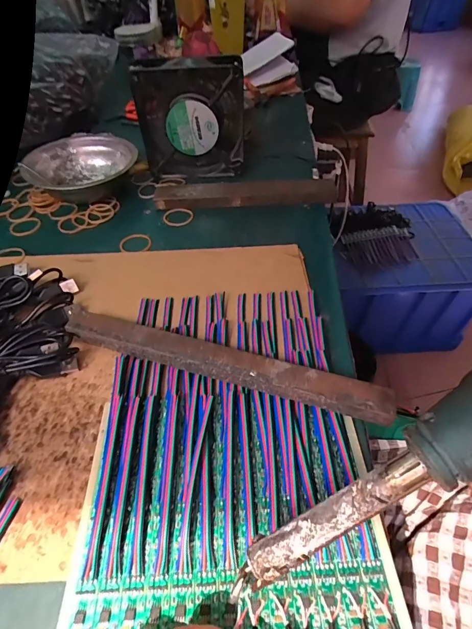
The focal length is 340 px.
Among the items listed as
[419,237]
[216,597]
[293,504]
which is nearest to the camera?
[216,597]

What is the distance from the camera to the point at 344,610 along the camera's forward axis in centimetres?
16.4

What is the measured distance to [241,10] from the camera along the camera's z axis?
65.7cm

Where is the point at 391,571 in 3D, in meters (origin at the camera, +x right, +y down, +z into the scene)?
(0.079, 0.130, 0.175)

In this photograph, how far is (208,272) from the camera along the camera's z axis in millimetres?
319

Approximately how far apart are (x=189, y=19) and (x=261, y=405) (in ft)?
2.80

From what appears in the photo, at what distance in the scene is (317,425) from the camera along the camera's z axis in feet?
0.73

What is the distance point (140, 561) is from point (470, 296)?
1.06 metres

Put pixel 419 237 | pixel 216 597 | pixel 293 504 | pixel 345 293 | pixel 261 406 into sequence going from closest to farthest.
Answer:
pixel 216 597, pixel 293 504, pixel 261 406, pixel 345 293, pixel 419 237

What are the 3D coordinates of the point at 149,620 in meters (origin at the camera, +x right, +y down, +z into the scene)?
(-0.041, 0.145, 0.164)

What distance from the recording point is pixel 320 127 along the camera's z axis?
114.2cm

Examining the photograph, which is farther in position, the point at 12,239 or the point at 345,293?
the point at 345,293

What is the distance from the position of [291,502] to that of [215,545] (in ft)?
0.15

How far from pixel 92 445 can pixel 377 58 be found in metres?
1.18

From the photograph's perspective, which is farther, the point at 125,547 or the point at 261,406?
the point at 261,406

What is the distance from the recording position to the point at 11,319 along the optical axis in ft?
0.90

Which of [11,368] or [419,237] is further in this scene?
[419,237]

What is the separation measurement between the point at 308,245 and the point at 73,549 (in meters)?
0.30

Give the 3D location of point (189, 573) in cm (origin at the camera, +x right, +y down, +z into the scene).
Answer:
(-2.4, 13.2, 17.6)

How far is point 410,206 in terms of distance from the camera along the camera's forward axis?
1.14m

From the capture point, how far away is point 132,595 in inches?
6.69

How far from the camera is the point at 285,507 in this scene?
7.65 inches

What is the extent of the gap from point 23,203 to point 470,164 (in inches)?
78.15
